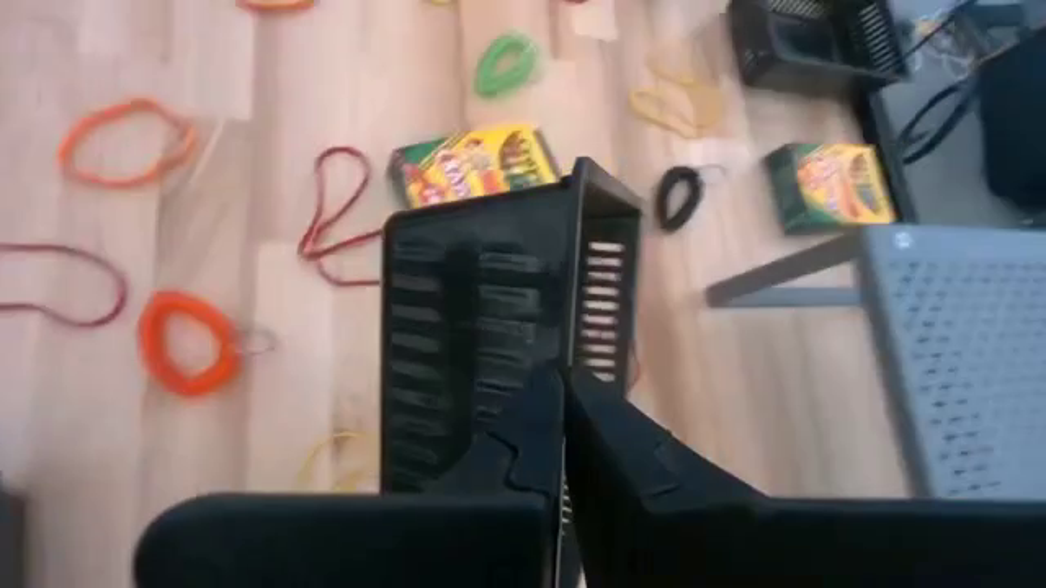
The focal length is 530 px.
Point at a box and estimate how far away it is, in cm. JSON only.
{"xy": [826, 177], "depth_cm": 43.3}
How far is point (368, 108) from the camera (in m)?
0.35
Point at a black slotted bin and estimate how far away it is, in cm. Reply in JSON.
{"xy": [510, 263], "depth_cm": 12.7}
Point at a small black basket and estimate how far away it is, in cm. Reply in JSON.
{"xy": [822, 66], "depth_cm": 44.2}
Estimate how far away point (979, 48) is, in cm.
208.6
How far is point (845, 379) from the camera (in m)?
0.42
